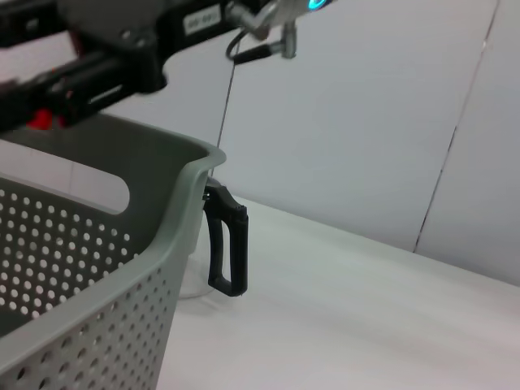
If the robot picked up the grey-green perforated storage bin at [100, 302], it would carry it to the black cup handle by moving it to the right in the frame.
the on-screen vertical direction for getting the grey-green perforated storage bin at [100, 302] to the black cup handle is up
Judged by distance to the camera, the black cup handle versus the grey-green perforated storage bin at [100, 302] is farther.
